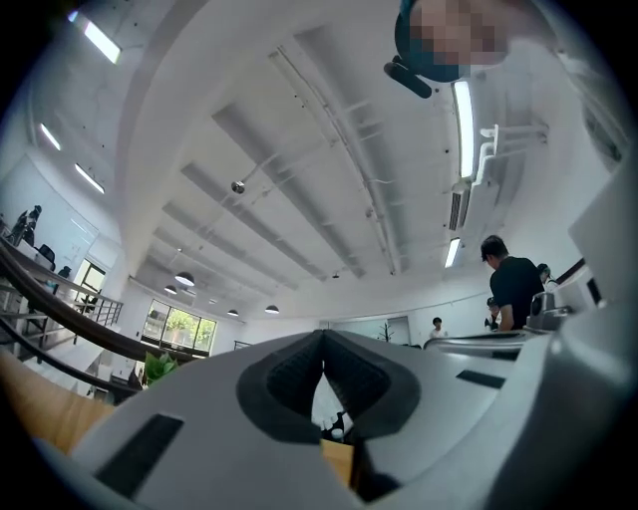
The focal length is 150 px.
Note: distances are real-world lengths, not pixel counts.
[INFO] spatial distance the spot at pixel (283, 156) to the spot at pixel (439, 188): 277.4 cm
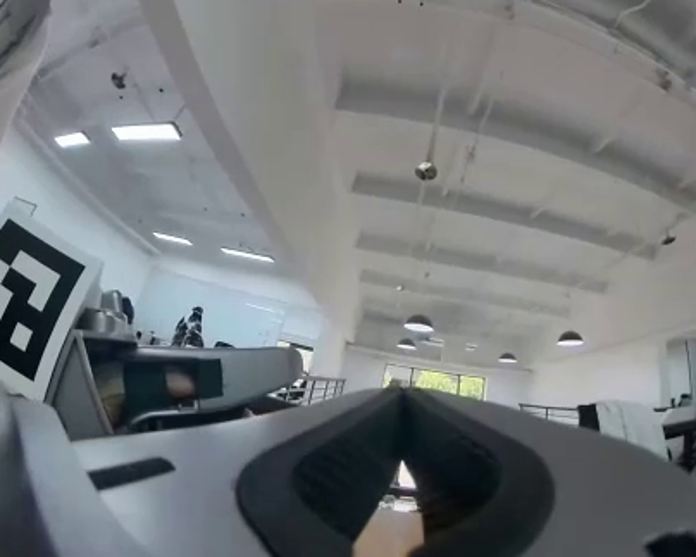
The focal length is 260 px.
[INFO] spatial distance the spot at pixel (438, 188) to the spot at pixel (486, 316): 427.1 cm
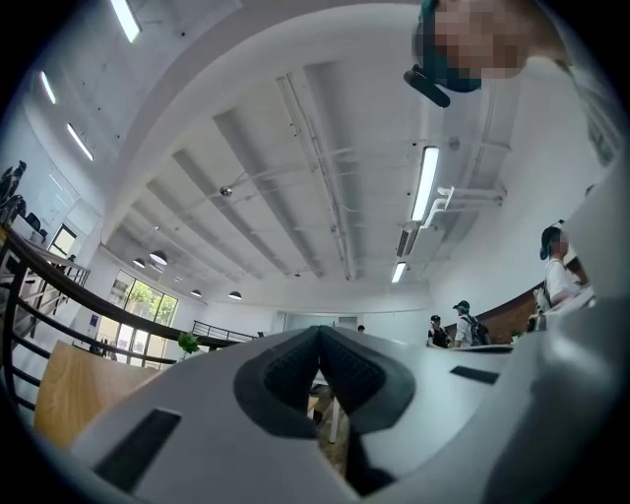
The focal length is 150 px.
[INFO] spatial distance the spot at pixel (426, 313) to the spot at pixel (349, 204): 476.8 cm
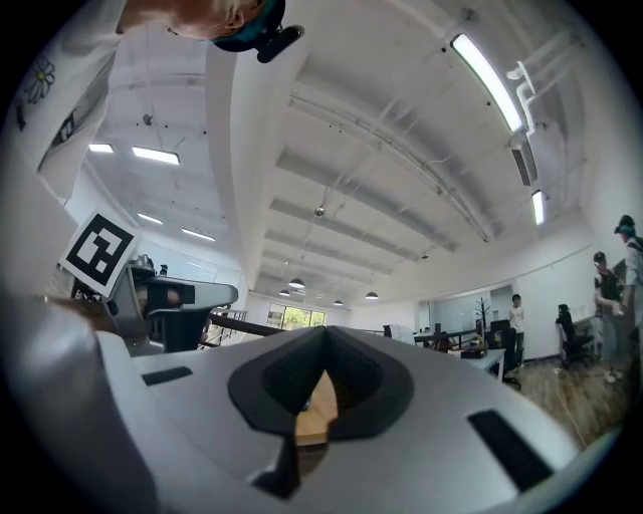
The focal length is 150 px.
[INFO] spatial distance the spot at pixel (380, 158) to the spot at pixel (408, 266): 470.5 cm
